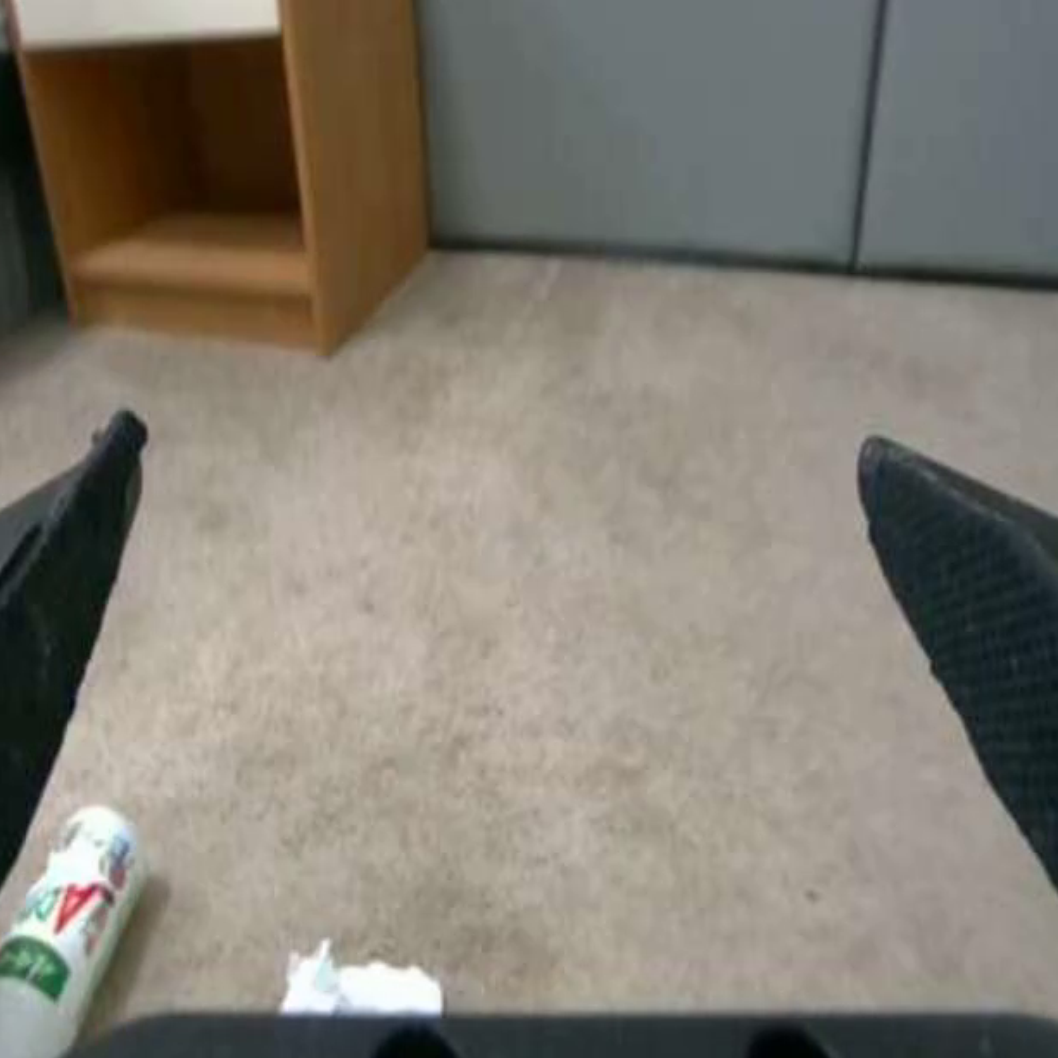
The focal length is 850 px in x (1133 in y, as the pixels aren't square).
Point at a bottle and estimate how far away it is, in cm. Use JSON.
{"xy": [40, 960], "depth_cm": 38.4}
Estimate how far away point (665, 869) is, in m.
0.421
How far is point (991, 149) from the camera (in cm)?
91.1
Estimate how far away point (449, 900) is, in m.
0.419
